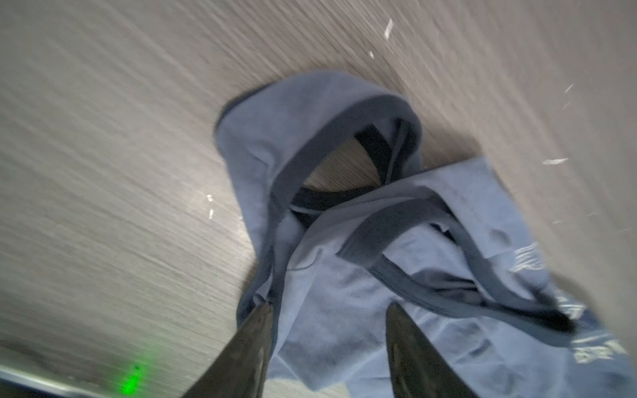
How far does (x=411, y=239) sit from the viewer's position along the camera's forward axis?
0.173 metres

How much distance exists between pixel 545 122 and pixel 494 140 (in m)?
0.050

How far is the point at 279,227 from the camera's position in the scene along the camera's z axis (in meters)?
0.151

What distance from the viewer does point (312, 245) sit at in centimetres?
13.6

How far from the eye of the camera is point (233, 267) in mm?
170

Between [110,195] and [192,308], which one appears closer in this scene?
[110,195]

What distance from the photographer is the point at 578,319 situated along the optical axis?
0.742 feet

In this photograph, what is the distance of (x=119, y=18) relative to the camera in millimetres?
119

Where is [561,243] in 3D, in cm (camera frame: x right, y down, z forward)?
(24.4, 5.0, 22.9)

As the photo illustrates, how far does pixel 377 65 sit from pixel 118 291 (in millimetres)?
234

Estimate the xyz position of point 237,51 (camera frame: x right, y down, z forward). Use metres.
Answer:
(-0.052, -0.079, 0.133)

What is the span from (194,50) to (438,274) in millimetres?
232

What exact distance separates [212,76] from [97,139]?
7.7 centimetres

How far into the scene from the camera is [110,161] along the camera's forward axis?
13.7 centimetres

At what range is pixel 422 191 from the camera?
0.148 meters

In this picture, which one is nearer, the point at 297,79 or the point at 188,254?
the point at 297,79

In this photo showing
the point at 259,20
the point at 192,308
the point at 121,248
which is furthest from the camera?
the point at 192,308
